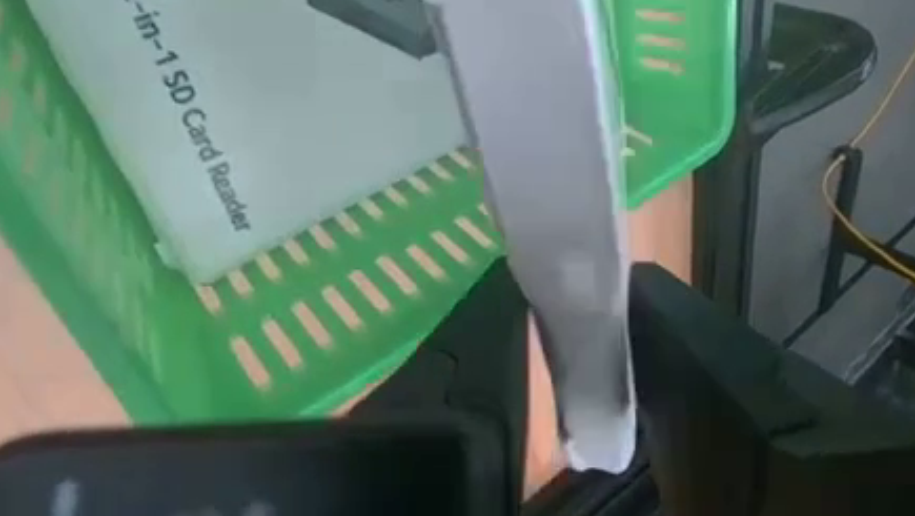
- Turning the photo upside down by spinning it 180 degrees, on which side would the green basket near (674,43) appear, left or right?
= left
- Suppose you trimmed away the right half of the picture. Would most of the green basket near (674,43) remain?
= no
